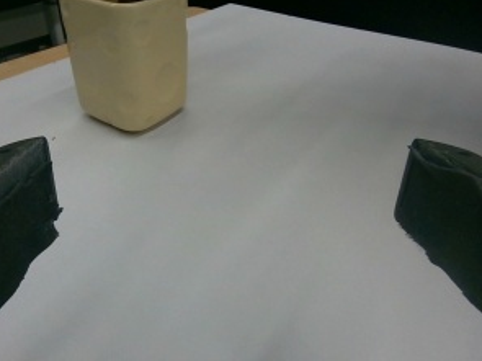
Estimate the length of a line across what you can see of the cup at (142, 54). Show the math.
Real size ≈ 9.7 cm
Opposite edges: (71, 59), (187, 51)
Apparent size = √((187 - 71)² + (59 - 51)²) = 116 px
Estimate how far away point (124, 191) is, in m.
0.255
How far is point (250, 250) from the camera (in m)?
0.216
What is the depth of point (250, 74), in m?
0.430
